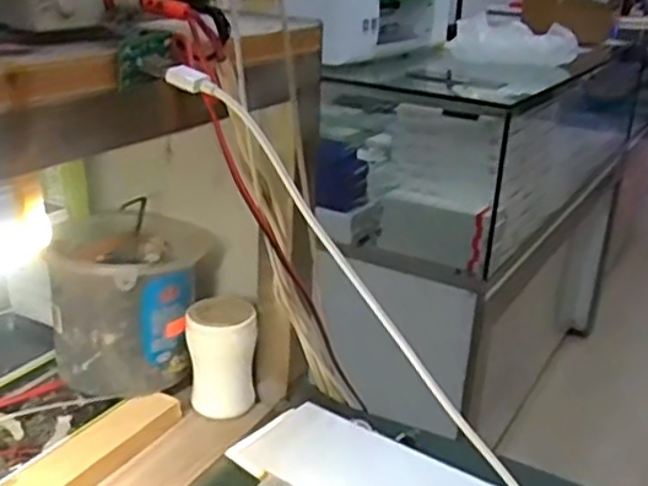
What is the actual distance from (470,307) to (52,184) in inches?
29.93

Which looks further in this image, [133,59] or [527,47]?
[527,47]

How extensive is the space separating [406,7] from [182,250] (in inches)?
40.02

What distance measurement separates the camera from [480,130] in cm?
113.3

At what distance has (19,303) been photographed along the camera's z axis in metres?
0.719

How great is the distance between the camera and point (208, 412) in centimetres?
59.6

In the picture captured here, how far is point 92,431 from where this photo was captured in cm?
54.3

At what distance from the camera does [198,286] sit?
63.0 cm

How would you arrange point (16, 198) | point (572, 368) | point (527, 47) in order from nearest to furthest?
point (16, 198) < point (527, 47) < point (572, 368)

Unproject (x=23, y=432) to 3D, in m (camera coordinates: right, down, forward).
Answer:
(-0.219, 0.139, 0.555)

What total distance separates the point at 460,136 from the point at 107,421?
2.496 ft

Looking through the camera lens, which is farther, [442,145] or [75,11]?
[442,145]

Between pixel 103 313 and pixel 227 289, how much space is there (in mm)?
114

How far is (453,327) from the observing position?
119.7cm

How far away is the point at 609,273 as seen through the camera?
234.7 centimetres

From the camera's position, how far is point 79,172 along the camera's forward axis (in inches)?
24.86

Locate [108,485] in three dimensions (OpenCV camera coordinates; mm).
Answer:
(-146, 164, 514)

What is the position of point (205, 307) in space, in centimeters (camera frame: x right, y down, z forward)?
(-9.2, 5.0, 58.5)

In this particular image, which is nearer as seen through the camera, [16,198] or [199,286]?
[16,198]

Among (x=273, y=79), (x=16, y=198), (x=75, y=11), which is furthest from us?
(x=273, y=79)

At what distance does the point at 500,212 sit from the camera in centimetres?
116.2

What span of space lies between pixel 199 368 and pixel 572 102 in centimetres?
149.3
